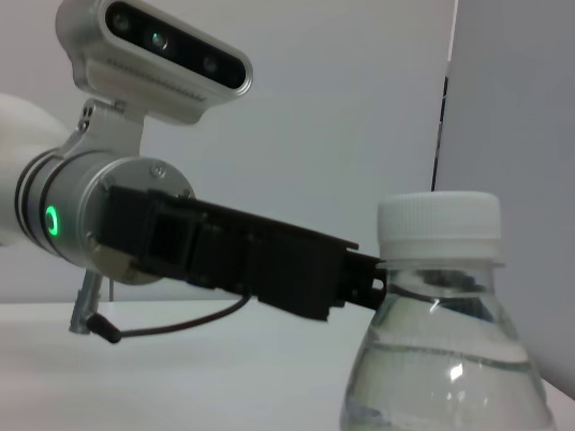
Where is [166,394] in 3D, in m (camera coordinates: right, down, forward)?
(-0.097, 0.144, 0.521)

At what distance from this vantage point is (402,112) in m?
0.824

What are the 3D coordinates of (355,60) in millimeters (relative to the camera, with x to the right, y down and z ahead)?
(82, -186, 788)

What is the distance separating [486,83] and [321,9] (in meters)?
0.208

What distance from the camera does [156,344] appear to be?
618 mm

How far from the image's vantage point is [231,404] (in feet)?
1.682

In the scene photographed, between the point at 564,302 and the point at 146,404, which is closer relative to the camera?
the point at 146,404

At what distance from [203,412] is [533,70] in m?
0.474

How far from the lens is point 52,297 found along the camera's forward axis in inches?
28.88

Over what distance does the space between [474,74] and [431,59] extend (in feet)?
0.220

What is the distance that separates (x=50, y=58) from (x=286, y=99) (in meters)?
0.262

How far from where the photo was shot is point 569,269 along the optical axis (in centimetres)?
62.1

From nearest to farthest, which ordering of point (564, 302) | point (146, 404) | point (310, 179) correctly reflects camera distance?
point (146, 404), point (564, 302), point (310, 179)

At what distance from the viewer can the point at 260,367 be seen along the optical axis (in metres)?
0.587

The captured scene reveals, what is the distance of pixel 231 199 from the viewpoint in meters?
0.772

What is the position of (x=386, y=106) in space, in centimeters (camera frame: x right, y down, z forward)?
(12.3, -13.6, 81.5)

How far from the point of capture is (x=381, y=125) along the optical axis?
2.683 ft

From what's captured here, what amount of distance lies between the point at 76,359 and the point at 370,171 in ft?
1.405

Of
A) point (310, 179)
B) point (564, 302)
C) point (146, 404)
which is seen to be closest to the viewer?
point (146, 404)

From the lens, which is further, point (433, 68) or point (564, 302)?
point (433, 68)

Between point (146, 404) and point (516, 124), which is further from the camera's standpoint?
point (516, 124)

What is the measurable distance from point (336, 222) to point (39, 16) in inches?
16.12

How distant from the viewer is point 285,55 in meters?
0.758
